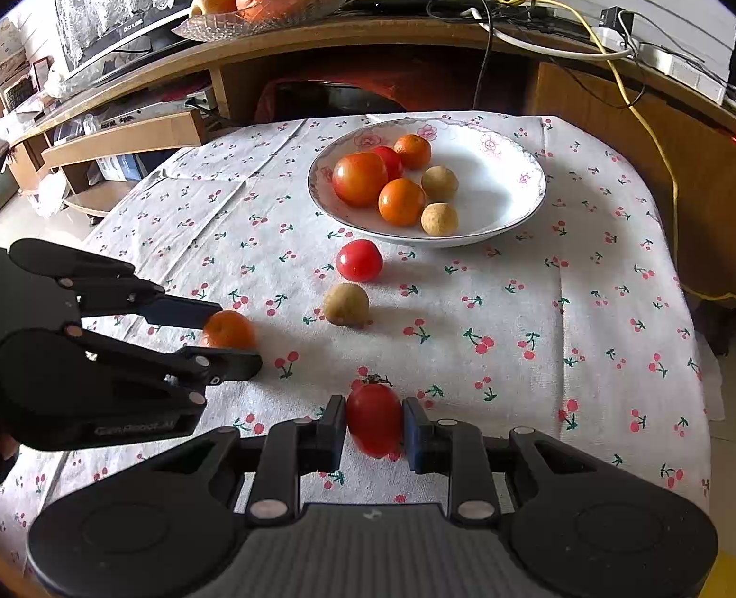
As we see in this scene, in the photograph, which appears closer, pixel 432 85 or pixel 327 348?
pixel 327 348

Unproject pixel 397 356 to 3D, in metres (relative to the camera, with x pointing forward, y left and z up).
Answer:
(0.188, -0.016, -0.031)

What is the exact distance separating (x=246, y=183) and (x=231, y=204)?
34 millimetres

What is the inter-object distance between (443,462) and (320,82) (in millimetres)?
473

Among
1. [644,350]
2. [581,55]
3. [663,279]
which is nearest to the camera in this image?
[644,350]

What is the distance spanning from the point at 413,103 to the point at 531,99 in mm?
142

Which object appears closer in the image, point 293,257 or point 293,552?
point 293,552

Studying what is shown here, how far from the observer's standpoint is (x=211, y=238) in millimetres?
274

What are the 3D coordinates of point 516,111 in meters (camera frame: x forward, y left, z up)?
(0.435, -0.216, 0.281)

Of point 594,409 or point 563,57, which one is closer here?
point 594,409

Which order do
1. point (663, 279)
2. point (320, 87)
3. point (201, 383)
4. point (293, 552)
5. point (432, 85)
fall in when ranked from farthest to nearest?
point (320, 87) → point (432, 85) → point (663, 279) → point (201, 383) → point (293, 552)

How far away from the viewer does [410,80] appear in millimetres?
386

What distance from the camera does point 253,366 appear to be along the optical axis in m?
0.181

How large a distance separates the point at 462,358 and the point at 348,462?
8.1cm

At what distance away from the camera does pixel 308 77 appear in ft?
1.354

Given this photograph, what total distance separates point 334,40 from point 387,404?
1.234 ft

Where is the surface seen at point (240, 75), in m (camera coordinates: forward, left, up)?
(0.401, 0.179, 0.318)

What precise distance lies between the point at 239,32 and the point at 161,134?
7.68 inches

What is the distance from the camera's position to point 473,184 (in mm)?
272

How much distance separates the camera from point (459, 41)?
28.6 centimetres

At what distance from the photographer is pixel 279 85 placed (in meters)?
0.421

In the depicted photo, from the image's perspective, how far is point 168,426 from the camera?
0.107m

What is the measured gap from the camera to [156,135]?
1.377ft
